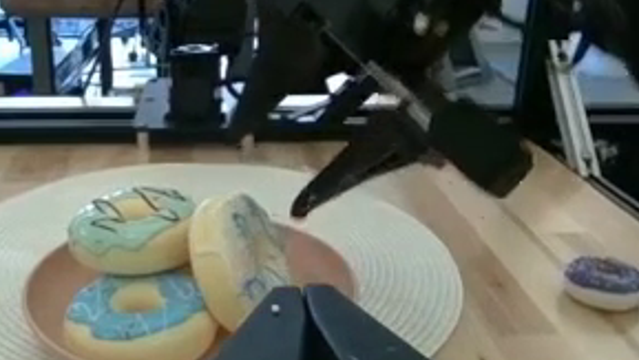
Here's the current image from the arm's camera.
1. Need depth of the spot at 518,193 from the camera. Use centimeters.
66.0 cm
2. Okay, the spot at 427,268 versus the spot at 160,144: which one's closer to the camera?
The spot at 427,268
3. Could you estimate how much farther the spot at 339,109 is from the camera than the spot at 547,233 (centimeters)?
19.7 cm
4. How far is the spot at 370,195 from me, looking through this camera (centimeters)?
63.3 cm
